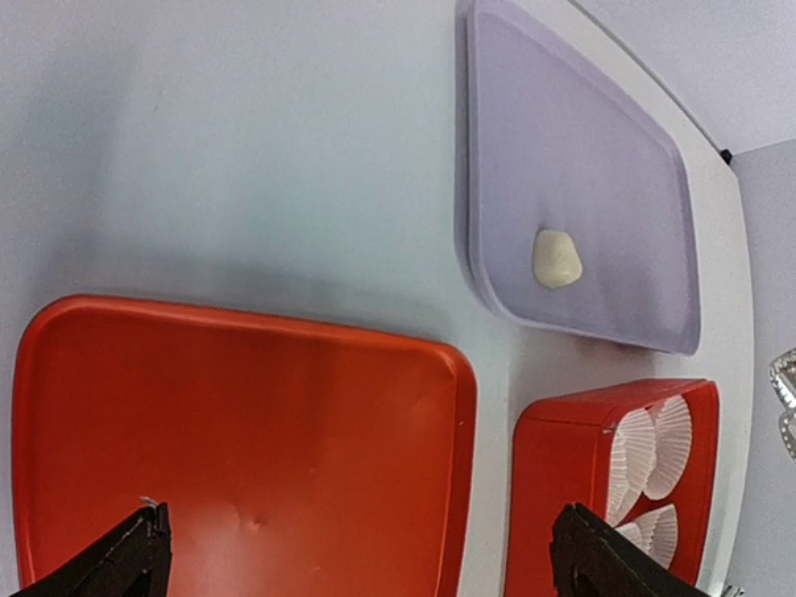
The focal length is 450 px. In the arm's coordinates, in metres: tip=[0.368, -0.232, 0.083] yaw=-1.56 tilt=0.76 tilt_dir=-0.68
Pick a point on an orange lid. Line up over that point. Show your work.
Orange lid: at (243, 435)
Going straight down, the gripper lands at: (256, 470)
Gap right in the image ≈ -0.005 m
Gap up in the image ≈ 0.013 m
Image right, in the arm's axes = (cos(yaw), sin(yaw)) = (cos(-1.56), sin(-1.56)) = (0.011, -1.000)
Image up, in the arm's axes = (-sin(yaw), cos(yaw)) = (1.000, 0.011)
Move = gap right × image right + gap up × image up = -0.005 × (0.011, -1.000) + 0.013 × (1.000, 0.011) = (0.013, 0.005) m
New position = tip + move = (0.368, -0.232) + (0.013, 0.005) = (0.381, -0.227) m
Distance to move = √(0.013² + 0.005²) = 0.014 m
Lined up before moving (within 0.02 m)? 0.014 < 0.02, so yes
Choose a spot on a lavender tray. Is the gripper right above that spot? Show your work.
Lavender tray: at (585, 158)
Going straight down, the gripper lands at: (256, 470)
Gap right in the image ≈ 0.223 m
Gap up in the image ≈ 0.181 m
Image right, in the arm's axes = (cos(yaw), sin(yaw)) = (cos(-1.56), sin(-1.56)) = (0.011, -1.000)
Image up, in the arm's axes = (-sin(yaw), cos(yaw)) = (1.000, 0.011)
Move = gap right × image right + gap up × image up = 0.223 × (0.011, -1.000) + 0.181 × (1.000, 0.011) = (0.183, -0.221) m
New position = tip + move = (0.368, -0.232) + (0.183, -0.221) = (0.551, -0.453) m
Distance to move = √(0.183² + (-0.221)²) = 0.287 m
Lined up (within 0.02 m)? 0.287 ≥ 0.02, so no
